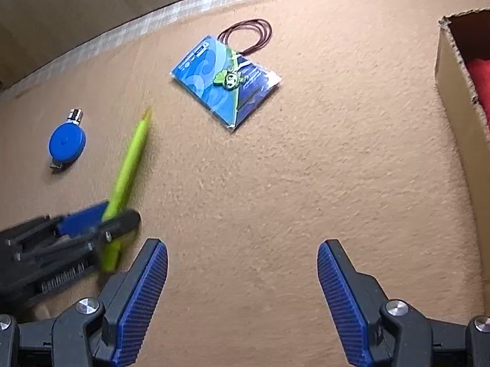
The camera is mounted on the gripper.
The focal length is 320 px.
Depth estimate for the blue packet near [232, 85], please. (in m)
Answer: 0.267 m.
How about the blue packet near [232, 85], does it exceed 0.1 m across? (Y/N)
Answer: N.
